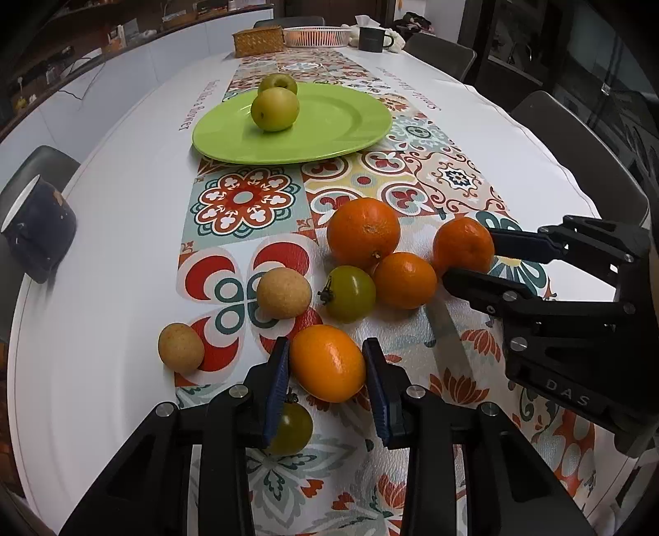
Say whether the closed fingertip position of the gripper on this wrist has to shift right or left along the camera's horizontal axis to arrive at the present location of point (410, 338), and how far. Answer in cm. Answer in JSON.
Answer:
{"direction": "right", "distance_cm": 4.7}

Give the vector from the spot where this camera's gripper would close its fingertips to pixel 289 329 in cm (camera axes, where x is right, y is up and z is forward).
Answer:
(-2.0, 0.8, 0.6)

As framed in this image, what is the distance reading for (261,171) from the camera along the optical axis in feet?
0.668

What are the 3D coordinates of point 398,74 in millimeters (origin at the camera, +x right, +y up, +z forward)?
(161, 464, 412)

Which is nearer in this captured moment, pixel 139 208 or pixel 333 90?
pixel 139 208

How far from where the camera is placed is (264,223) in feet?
0.568

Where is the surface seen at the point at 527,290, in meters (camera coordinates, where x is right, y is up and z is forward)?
(0.091, -0.004, 0.088)

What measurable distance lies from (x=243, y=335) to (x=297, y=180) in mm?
130

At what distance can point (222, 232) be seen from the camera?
16.9cm

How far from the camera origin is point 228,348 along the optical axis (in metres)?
0.130

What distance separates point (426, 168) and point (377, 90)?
240mm

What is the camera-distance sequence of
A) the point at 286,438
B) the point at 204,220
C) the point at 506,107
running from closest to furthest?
the point at 286,438 < the point at 204,220 < the point at 506,107

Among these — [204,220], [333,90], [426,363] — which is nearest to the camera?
[426,363]

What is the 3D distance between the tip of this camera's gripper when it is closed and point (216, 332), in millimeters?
64

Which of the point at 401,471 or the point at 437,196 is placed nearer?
the point at 401,471

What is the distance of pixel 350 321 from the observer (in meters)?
0.127

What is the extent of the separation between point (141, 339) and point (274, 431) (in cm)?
11.8

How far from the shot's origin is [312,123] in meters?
0.242

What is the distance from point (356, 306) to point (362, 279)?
0.013 meters

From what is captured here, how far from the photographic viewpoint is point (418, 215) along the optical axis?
0.592ft

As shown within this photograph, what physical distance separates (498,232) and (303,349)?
0.136m

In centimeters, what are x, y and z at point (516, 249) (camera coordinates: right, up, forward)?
(11.7, 1.9, 12.4)

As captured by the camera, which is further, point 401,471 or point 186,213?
point 186,213

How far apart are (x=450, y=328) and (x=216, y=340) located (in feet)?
0.452

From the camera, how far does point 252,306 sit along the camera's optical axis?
0.142m

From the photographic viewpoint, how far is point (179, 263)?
156 mm

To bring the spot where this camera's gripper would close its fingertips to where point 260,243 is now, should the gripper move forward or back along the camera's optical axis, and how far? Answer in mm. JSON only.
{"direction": "forward", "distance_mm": 34}
